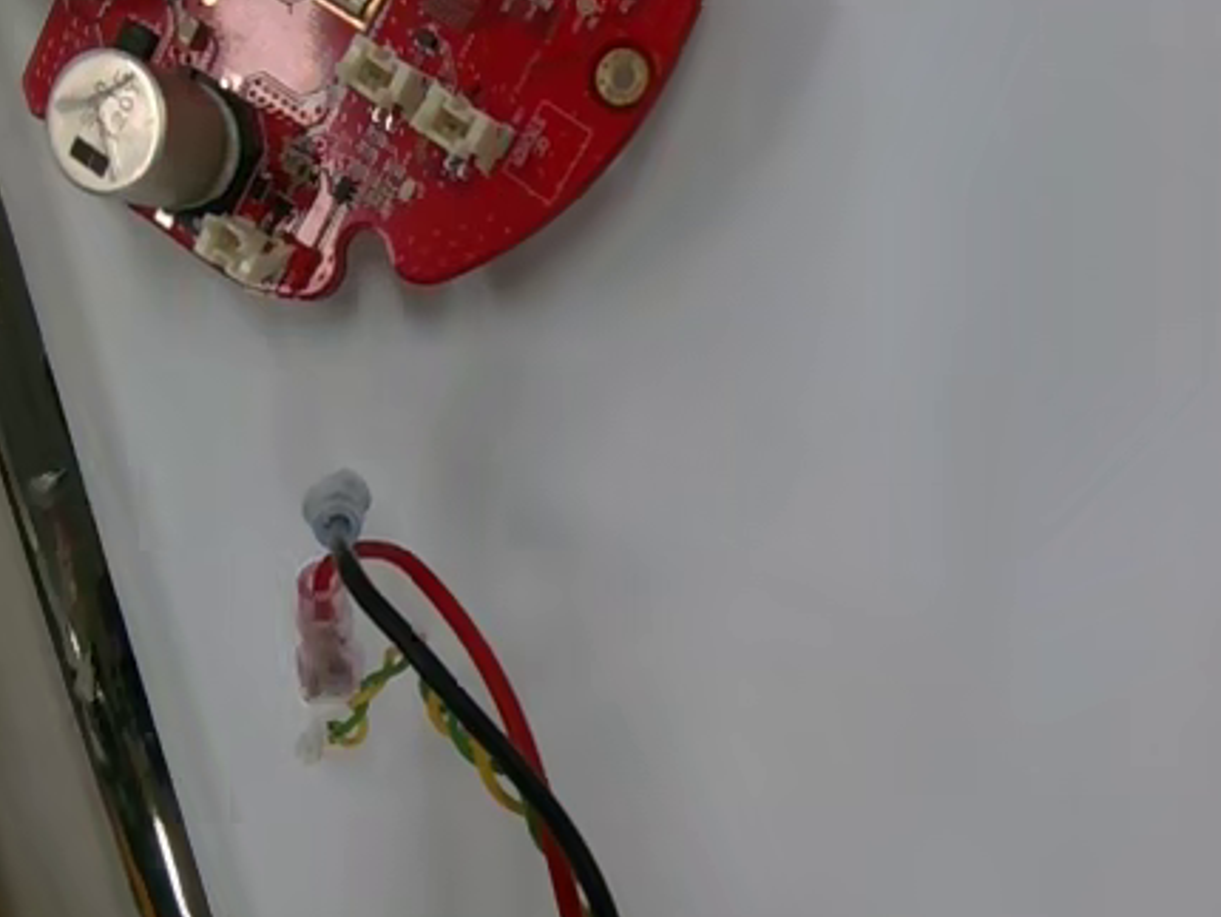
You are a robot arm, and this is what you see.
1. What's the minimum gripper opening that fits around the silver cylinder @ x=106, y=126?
1.5 cm
